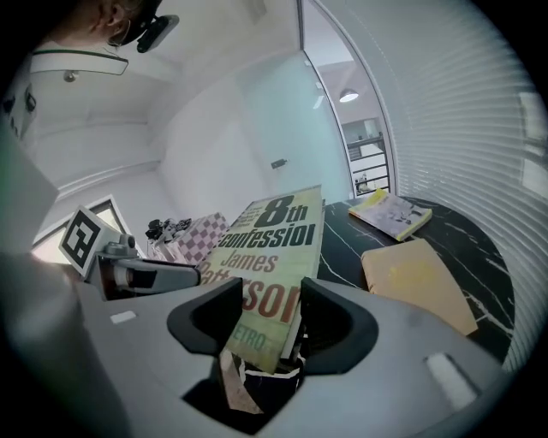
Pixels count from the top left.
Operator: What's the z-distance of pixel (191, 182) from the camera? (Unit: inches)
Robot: The depth is 75.9 inches.
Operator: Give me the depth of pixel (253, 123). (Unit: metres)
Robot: The camera is 1.378 metres from pixel (253, 123).
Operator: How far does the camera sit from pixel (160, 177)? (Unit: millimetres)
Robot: It's about 2048 millimetres away.
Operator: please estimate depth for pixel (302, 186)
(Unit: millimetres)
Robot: 1601 millimetres from the camera.
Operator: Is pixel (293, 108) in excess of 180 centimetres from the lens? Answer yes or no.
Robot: no
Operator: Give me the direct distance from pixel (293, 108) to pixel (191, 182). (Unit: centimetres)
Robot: Straight line: 188.1 centimetres.
